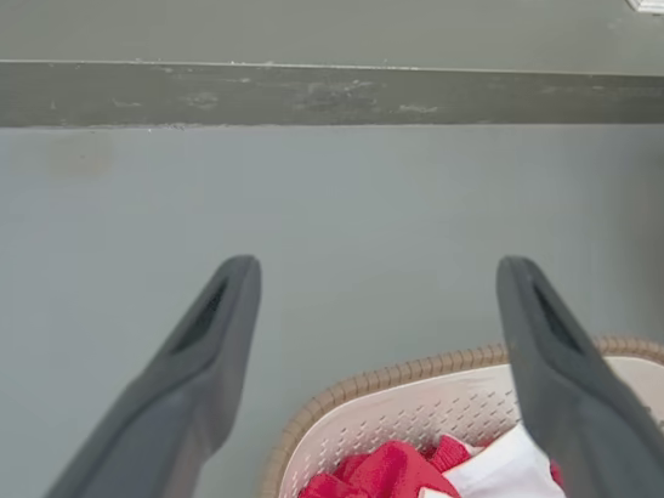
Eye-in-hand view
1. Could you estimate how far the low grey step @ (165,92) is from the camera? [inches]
21.9 inches.
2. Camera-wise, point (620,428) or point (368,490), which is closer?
Point (620,428).
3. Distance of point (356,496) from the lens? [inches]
13.4 inches.
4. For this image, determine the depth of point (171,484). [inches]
2.8 inches.
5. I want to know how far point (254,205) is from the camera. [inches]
21.6 inches.
